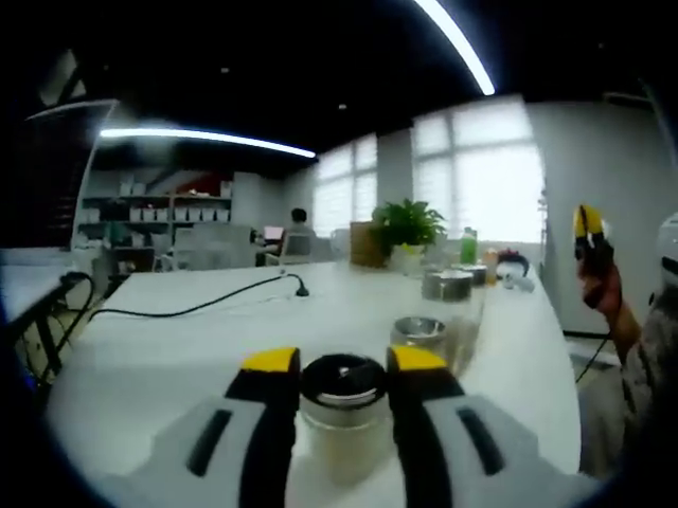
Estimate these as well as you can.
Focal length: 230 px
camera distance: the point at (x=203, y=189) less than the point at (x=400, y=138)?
nope

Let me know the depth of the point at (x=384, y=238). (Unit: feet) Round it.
Approximately 4 feet.

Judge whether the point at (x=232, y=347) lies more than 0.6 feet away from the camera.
yep

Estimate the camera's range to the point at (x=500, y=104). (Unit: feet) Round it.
Depth: 6 feet.

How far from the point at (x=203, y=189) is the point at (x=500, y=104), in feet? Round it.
Looks like 19 feet.

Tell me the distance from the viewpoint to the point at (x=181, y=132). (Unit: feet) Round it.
8 feet, roughly.

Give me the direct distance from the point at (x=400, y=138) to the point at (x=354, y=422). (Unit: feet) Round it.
Somewhere around 11 feet.

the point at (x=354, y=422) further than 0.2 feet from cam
yep

